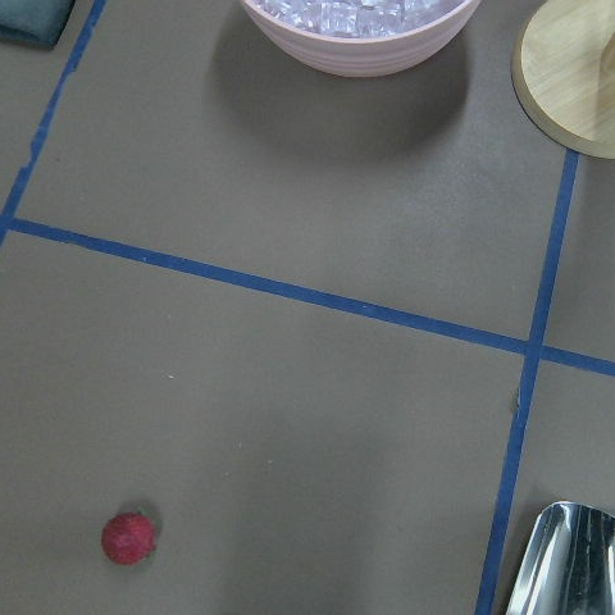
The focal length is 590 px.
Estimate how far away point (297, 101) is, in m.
0.46
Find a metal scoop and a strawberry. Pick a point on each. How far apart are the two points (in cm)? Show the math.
Metal scoop: pixel (587, 564), depth ≈ 37.1 cm
Strawberry: pixel (128, 543), depth ≈ 36.5 cm
Difference in the image plane ≈ 28.5 cm
Depth difference = 37.1 - 36.5 = 0.6 cm
Distance = √(difference in the image plane² + depth difference²) = √(28.5² + 0.6²) = 28.5 cm
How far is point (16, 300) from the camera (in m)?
0.43
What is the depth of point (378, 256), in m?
0.43
